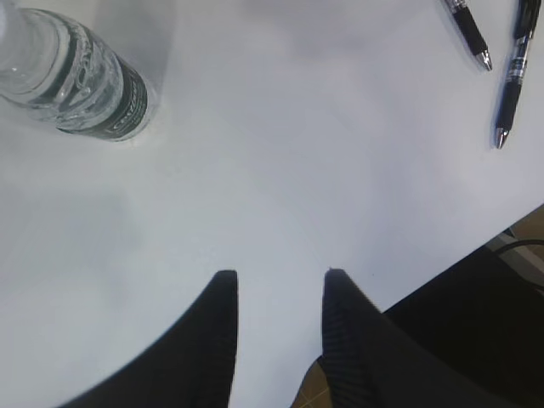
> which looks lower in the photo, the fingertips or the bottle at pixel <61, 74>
the fingertips
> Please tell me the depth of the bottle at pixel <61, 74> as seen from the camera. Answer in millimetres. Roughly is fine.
213
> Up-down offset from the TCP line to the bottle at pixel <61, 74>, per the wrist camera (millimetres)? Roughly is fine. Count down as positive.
-50
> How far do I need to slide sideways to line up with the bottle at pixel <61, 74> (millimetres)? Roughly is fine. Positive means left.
109
